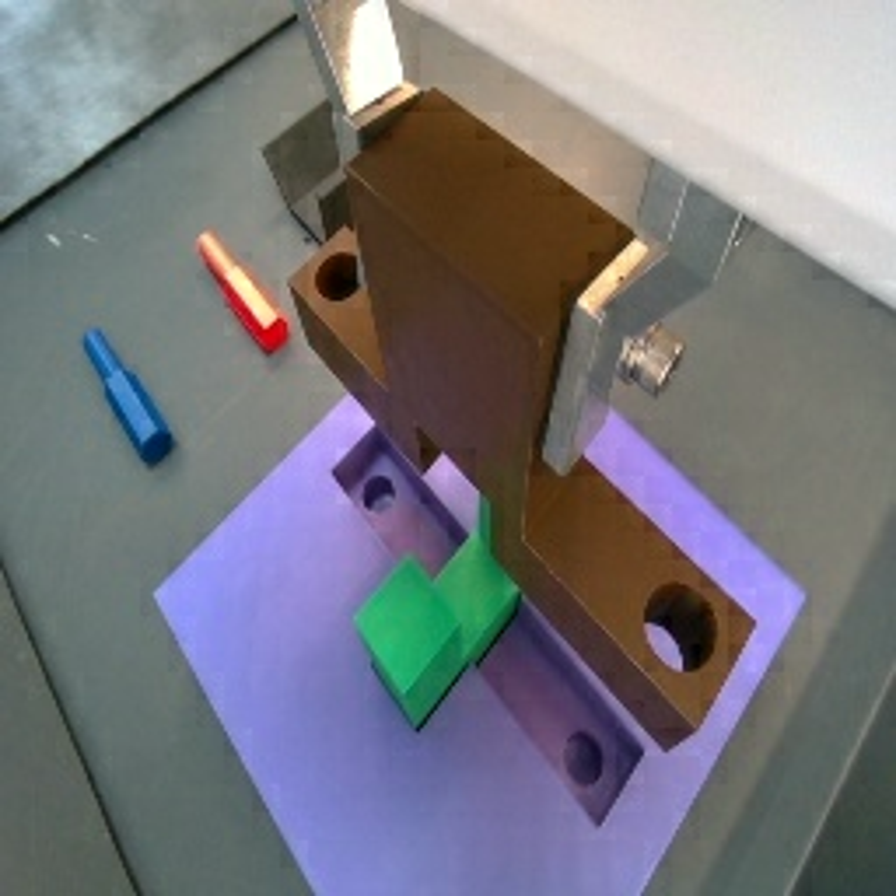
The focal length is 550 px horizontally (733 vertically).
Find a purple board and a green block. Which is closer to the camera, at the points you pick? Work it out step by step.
Purple board: pixel (264, 610), depth ≈ 27.2 cm
Green block: pixel (411, 635), depth ≈ 21.0 cm
Depths: 21.0 < 27.2
Closer to the camera: green block
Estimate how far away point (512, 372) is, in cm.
12.7
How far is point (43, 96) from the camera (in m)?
0.470
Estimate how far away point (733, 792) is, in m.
0.279
